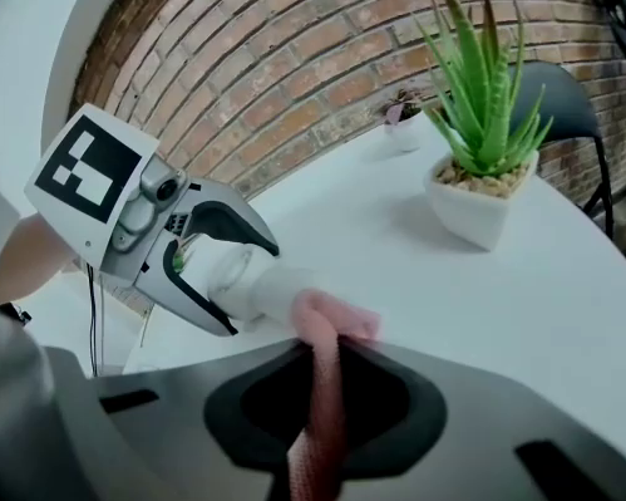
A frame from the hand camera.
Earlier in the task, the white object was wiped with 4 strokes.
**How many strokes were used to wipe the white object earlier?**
4 strokes

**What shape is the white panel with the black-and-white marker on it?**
Roughly square

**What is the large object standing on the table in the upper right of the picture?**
It is a spiky green plant in a pot.

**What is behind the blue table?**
The table is white; a brick wall is behind it.

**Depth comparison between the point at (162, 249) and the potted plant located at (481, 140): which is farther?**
point at (162, 249)

